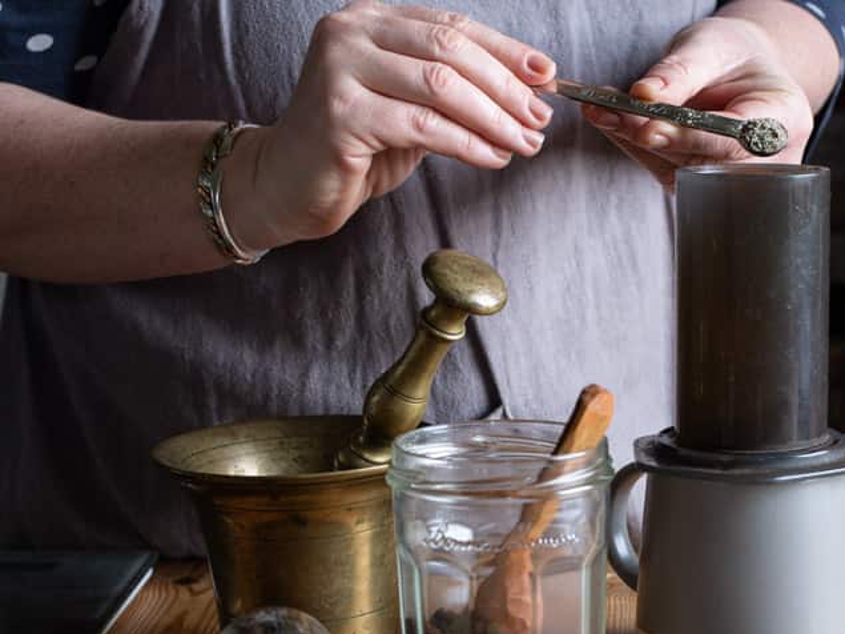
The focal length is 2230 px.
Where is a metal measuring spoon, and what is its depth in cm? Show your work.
Location: (700, 120)
Edge pixels: (535, 88), (785, 141)
Span in the image = √((785 - 535)² + (141 - 88)²) = 256 px
Actual span ≈ 10.9 cm
Distance = focal length × actual span / span in the image = 2230 × 10.9 / 256 = 94.9 cm
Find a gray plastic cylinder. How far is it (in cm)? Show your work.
Location: (753, 305)
Edge pixels: (751, 449), (753, 164)
Span in the image = √((753 - 751)² + (449 - 164)²) = 285 px
Actual span ≈ 11.5 cm
Distance = focal length × actual span / span in the image = 2230 × 11.5 / 285 = 90.0 cm
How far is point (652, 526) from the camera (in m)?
0.929
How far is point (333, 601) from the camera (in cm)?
91.8
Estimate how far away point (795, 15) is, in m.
1.121
